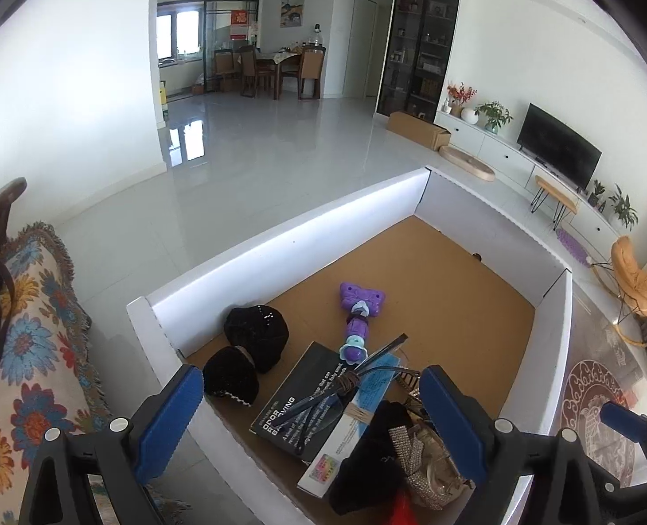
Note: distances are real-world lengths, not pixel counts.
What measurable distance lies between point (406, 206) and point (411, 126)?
8.399 feet

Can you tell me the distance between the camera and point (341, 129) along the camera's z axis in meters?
2.494

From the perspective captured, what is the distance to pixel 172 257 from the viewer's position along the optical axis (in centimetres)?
101.9

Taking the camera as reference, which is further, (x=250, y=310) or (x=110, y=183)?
(x=110, y=183)

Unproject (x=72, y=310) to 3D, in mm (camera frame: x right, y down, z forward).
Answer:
(-656, 102, 486)

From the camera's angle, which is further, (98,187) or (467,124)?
(467,124)

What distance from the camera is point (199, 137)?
2.090 metres

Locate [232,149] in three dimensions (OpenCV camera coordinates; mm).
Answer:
(-675, -883, 1896)

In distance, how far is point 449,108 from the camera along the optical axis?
2.426m

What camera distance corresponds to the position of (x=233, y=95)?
3549 millimetres

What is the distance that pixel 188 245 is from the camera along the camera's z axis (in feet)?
3.575

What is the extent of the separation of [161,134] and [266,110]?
126.6cm

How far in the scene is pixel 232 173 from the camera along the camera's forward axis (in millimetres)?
1594

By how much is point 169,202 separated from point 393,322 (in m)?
1.435

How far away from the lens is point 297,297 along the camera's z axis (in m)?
0.307

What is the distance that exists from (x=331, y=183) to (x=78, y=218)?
5.288 feet

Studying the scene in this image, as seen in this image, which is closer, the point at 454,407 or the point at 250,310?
the point at 454,407
